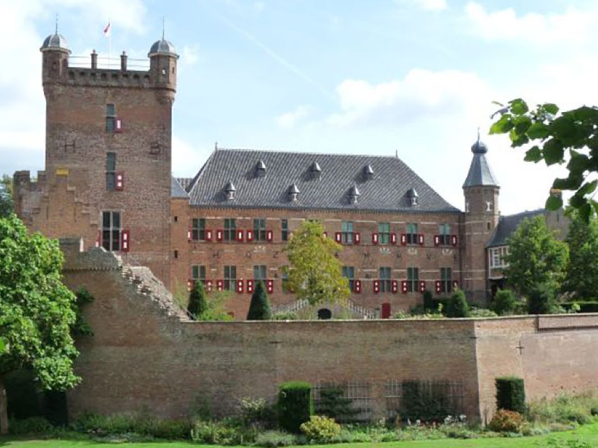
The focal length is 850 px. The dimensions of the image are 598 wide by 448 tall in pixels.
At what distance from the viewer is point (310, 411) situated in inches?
932

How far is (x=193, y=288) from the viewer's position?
32815 mm

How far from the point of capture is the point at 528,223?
41069 millimetres

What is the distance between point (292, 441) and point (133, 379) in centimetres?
594

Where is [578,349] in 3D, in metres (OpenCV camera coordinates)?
(9.63, 4.32, 29.19)

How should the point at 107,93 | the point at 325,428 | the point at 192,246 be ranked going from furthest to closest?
the point at 192,246 → the point at 107,93 → the point at 325,428

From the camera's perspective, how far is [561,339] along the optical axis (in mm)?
28680

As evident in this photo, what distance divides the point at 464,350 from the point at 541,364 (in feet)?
12.3

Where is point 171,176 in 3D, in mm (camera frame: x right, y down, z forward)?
(-5000, -1875, 33228)

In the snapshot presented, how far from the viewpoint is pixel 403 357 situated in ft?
83.7

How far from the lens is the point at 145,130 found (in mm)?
33111

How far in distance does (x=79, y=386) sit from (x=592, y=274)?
1015 inches

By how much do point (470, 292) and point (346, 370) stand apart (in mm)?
21819

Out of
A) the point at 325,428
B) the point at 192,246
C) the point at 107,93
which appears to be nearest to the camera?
the point at 325,428

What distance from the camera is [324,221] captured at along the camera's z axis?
43460 millimetres

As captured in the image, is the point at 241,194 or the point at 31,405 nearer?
the point at 31,405

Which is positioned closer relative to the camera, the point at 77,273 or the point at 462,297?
the point at 77,273

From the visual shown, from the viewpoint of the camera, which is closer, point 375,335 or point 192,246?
point 375,335

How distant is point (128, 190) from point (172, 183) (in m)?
8.41

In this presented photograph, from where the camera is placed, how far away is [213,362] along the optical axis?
25521mm

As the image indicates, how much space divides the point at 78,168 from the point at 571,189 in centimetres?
3050

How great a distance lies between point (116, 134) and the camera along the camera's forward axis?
1298 inches

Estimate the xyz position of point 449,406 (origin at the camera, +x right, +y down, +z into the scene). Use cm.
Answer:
(447, 542, 2511)
